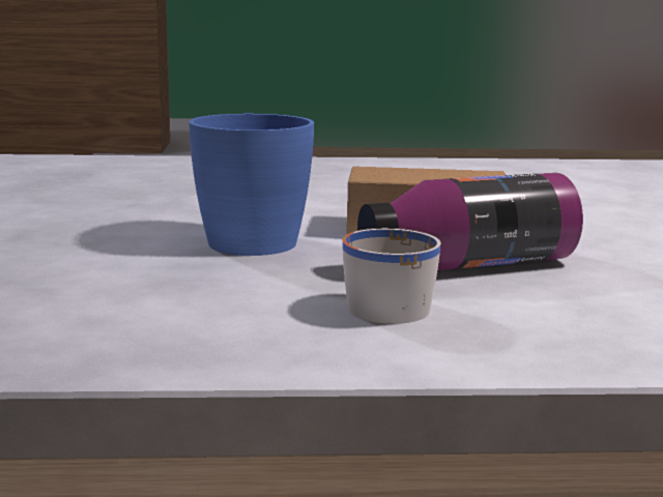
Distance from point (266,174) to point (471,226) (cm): 12.4
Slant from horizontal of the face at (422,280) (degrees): 84
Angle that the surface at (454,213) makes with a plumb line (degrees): 27
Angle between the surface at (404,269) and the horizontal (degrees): 86
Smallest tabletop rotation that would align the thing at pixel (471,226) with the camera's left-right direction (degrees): 20
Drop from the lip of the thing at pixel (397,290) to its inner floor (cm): 3.4
